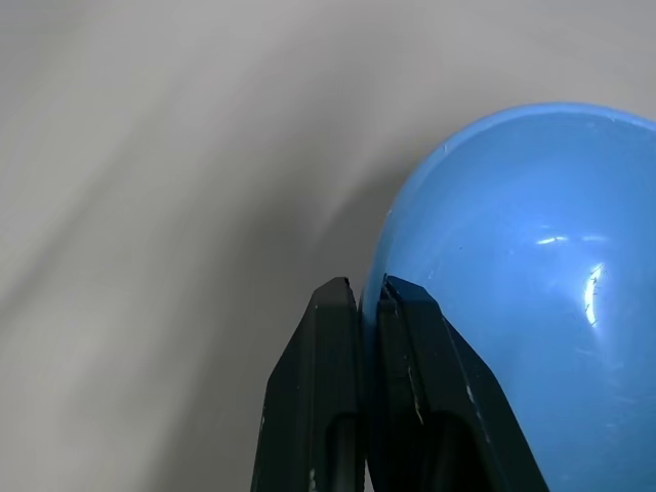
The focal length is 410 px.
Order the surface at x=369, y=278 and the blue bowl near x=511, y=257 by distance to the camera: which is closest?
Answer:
The surface at x=369, y=278.
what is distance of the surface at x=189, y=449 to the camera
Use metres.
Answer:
0.118 metres.
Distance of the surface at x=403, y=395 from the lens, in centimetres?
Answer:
6.3 centimetres.
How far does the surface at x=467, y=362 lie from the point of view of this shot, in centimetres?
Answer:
6.7 centimetres.
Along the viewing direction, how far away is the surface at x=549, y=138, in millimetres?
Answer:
112 millimetres.
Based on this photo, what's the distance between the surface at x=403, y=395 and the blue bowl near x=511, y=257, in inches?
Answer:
3.4 inches.
